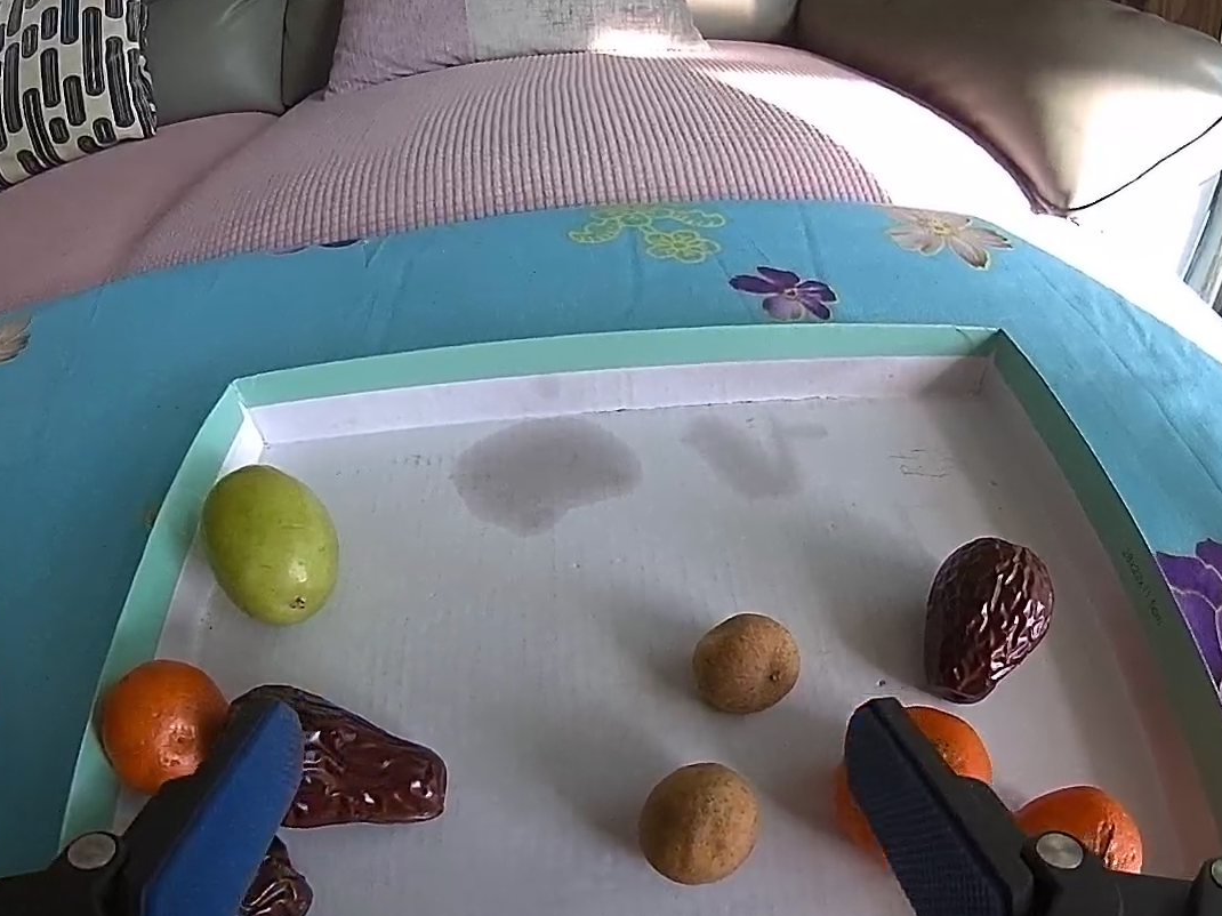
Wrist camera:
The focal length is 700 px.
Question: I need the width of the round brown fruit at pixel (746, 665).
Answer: Maybe 26 millimeters.

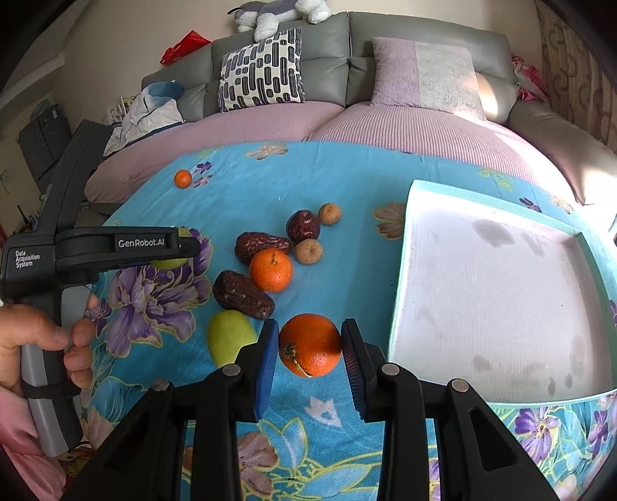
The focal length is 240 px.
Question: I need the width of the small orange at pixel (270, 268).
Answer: Maybe 38 millimeters.

